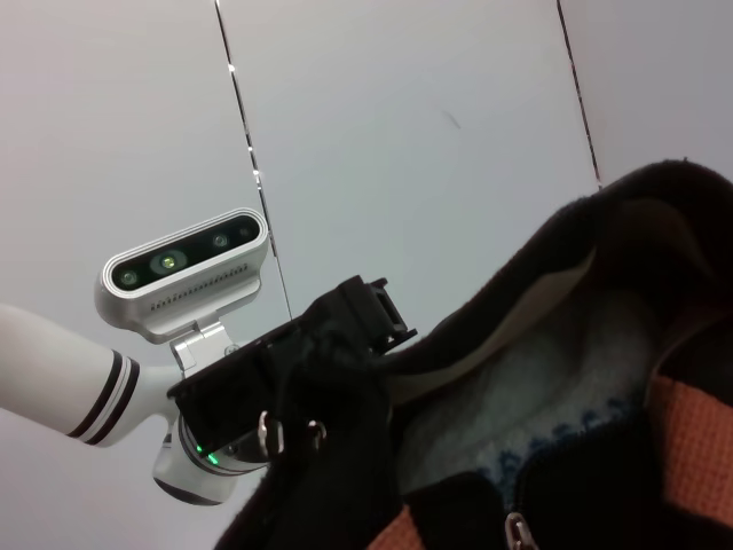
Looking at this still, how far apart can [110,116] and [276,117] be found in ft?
0.57

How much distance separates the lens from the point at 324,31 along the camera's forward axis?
2.570ft

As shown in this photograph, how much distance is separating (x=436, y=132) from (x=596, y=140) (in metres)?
0.19

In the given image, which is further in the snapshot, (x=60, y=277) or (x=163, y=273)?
(x=60, y=277)

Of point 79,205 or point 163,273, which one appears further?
point 79,205

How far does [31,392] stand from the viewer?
396mm

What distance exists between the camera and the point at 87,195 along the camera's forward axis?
28.99 inches

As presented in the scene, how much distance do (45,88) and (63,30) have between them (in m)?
0.07

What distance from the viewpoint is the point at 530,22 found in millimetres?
823

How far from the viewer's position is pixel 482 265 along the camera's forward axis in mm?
805

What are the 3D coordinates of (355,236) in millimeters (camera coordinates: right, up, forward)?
(-21, 46, 781)

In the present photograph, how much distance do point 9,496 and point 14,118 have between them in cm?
39.1

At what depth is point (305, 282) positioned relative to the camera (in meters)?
0.77

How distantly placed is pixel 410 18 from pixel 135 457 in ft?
1.88

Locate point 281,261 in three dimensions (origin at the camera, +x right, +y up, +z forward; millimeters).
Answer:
(-103, 17, 767)

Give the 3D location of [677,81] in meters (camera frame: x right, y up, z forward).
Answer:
(0.294, 0.190, 0.680)

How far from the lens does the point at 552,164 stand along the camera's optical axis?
822 millimetres

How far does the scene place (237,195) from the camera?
29.96 inches

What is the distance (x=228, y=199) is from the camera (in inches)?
29.89

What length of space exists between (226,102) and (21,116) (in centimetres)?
21.0
